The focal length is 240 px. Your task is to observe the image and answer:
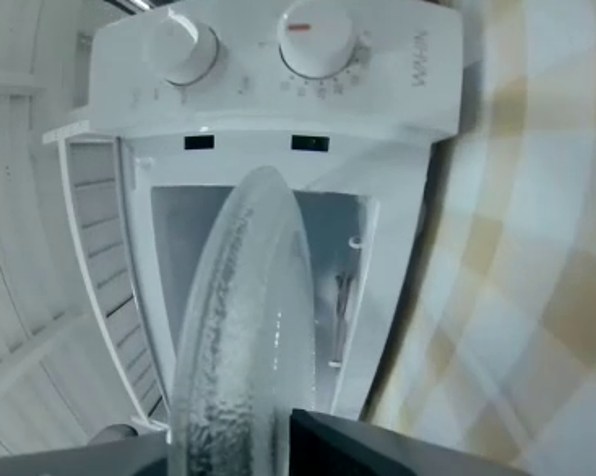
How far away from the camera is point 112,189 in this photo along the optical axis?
1.147m

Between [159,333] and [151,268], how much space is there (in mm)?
72

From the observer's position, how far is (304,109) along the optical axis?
135mm

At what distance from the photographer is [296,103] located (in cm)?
13.3

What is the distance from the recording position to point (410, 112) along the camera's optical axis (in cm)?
12.8

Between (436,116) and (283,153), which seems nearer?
(436,116)

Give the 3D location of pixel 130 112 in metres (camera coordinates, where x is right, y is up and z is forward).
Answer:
(-0.109, 0.089, 0.143)

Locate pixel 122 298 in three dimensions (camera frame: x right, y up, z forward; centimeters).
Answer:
(-102.7, -31.0, 121.5)

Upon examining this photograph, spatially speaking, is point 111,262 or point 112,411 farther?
point 112,411

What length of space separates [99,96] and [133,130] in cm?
3.6

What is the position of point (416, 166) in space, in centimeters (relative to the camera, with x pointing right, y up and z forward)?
(8.0, 5.1, 16.2)

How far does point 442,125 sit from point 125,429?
0.301 m

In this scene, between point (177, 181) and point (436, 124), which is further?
point (177, 181)

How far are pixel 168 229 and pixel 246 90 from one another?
13.3 cm

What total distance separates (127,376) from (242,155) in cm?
168.0

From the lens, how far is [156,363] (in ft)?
0.742

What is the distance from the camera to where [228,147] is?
0.562 ft

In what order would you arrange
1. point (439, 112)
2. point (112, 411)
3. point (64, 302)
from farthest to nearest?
point (112, 411)
point (64, 302)
point (439, 112)

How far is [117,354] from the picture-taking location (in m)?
1.114

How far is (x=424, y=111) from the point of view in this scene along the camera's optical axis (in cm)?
12.7

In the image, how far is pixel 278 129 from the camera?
163 mm

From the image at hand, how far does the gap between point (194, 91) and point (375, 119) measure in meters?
0.106

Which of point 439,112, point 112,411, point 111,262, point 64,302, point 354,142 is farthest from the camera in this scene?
point 112,411
